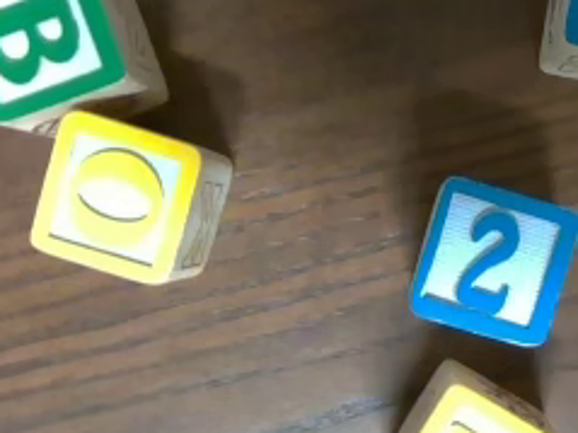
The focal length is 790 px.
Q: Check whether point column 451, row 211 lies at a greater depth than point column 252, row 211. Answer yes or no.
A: No
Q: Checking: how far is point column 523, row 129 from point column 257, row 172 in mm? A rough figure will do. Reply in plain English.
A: A straight line from point column 523, row 129 to point column 257, row 172 would be 66 mm long.
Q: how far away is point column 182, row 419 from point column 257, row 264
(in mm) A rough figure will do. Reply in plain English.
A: The distance of point column 257, row 264 from point column 182, row 419 is about 43 mm.
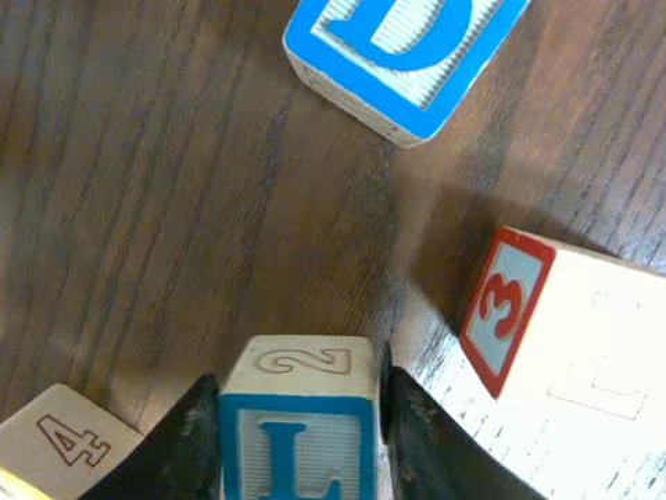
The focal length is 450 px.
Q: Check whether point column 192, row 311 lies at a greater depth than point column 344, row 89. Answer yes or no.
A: Yes
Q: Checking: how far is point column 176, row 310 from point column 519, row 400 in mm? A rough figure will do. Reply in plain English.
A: A straight line from point column 176, row 310 to point column 519, row 400 would be 81 mm long.
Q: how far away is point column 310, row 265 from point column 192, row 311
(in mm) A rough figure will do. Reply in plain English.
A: The distance of point column 192, row 311 from point column 310, row 265 is about 33 mm.
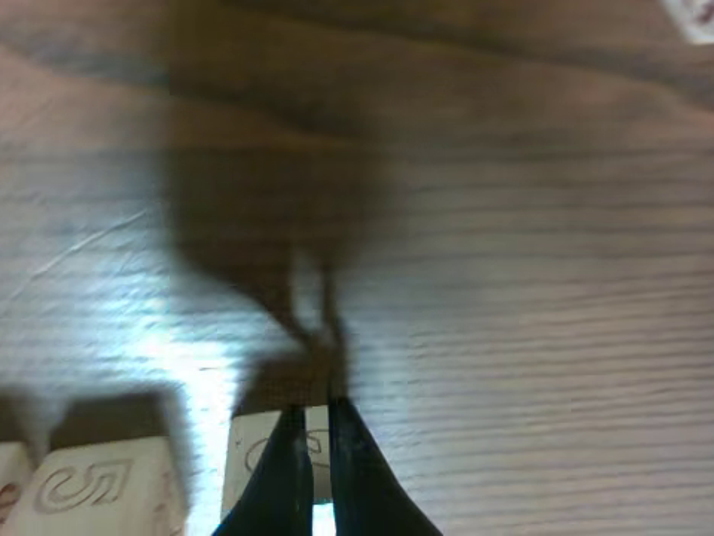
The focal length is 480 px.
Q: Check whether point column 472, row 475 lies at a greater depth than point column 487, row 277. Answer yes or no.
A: Yes
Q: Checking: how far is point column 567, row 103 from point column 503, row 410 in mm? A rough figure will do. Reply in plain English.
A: A straight line from point column 567, row 103 to point column 503, row 410 would be 76 mm long.
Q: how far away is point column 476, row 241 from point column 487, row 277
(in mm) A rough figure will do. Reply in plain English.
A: The distance of point column 487, row 277 from point column 476, row 241 is about 9 mm.
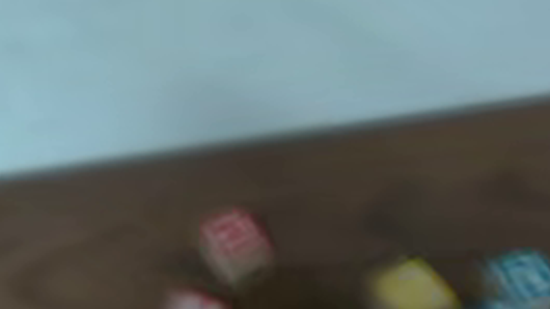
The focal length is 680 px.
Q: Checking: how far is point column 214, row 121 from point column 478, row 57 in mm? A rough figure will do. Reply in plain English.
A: A straight line from point column 214, row 121 to point column 478, row 57 would be 196 mm long.
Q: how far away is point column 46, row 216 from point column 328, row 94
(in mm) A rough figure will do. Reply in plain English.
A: The distance of point column 328, row 94 from point column 46, row 216 is about 226 mm.
